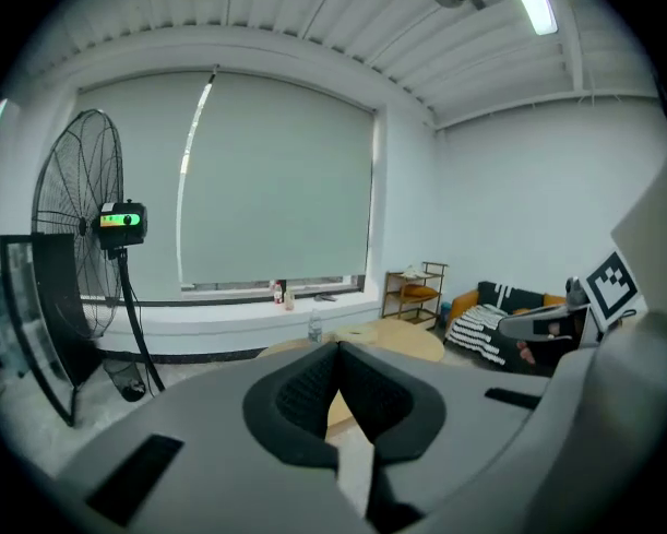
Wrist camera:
How far does pixel (x=370, y=319) lie from the point of view of this shot, in m? Return JSON. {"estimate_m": 1.79}
How far does pixel (x=206, y=340) lie from the point of view of this shot, in m? Return JSON. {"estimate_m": 1.08}
How far does pixel (x=453, y=268) lie from the point of view of this shot, in m? Return JSON. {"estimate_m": 2.00}
How far does pixel (x=240, y=128) lie from the point of view of this shot, in m? Return JSON. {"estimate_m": 1.06}
How far does pixel (x=216, y=159) lie from the point of view of this shot, in m? Return JSON. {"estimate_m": 1.05}
How far does pixel (x=490, y=240) lie from the point of view of this shot, in m? Return JSON. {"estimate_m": 1.55}
camera to pixel (x=429, y=128) distance pls
[m] Return JSON. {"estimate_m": 1.81}
